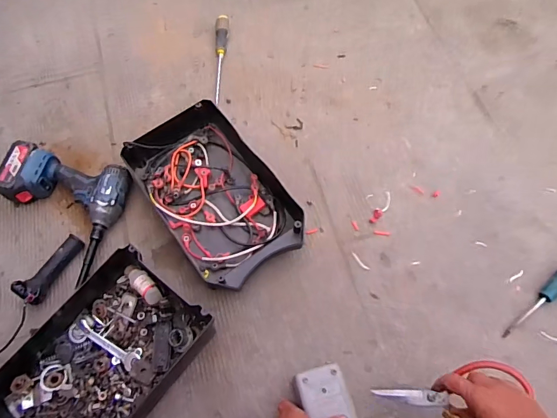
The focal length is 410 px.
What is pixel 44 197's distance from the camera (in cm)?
79.8

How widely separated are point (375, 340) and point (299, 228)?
0.228 metres

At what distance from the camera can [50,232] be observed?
0.766 meters

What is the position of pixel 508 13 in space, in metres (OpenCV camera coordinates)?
(0.546, -0.466, 1.020)

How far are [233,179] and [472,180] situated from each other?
0.475m

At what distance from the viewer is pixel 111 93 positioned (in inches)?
35.24

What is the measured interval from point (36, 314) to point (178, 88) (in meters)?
0.548

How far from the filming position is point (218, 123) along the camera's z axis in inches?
33.44

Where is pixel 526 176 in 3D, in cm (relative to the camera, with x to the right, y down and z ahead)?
(48.6, -6.4, 84.4)

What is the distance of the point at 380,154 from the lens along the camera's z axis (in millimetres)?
856

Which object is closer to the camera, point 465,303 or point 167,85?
point 465,303

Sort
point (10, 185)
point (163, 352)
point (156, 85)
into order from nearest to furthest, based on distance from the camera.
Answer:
point (163, 352), point (10, 185), point (156, 85)

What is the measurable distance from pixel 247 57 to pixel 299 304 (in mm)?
570

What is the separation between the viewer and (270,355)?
2.265ft

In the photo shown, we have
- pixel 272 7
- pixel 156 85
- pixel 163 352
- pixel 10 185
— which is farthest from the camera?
pixel 272 7

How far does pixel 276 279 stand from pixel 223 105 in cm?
40.5

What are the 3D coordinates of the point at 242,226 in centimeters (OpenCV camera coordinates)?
(-6.9, 3.3, 77.8)

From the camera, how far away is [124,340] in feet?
2.249

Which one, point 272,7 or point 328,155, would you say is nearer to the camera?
point 328,155

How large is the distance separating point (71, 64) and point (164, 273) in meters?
0.566

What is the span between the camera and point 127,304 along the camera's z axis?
2.305 ft

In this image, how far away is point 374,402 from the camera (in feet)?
2.174
